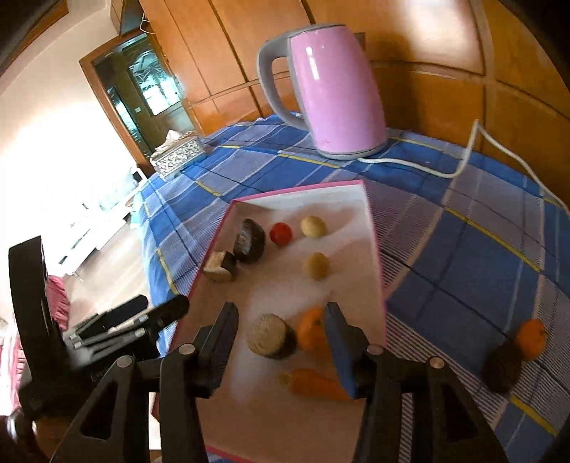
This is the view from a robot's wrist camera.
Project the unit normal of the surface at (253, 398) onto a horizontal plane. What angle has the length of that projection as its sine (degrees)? 0°
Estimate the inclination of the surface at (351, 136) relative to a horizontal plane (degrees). 82°
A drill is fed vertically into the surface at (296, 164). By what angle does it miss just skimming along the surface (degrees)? 90°
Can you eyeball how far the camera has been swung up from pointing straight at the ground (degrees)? 48°
